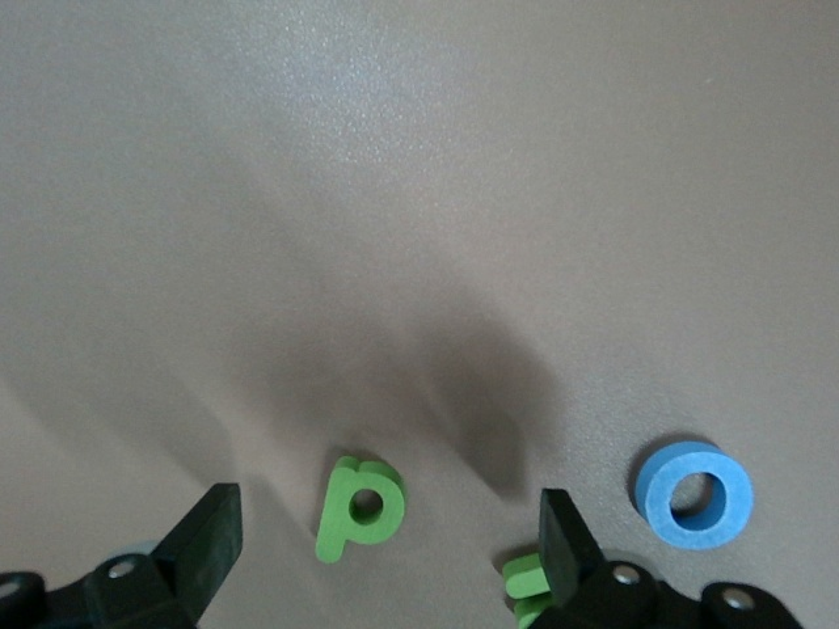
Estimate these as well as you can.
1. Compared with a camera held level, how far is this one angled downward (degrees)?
82
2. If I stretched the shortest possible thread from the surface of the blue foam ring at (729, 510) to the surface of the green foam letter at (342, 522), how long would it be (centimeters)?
7.1
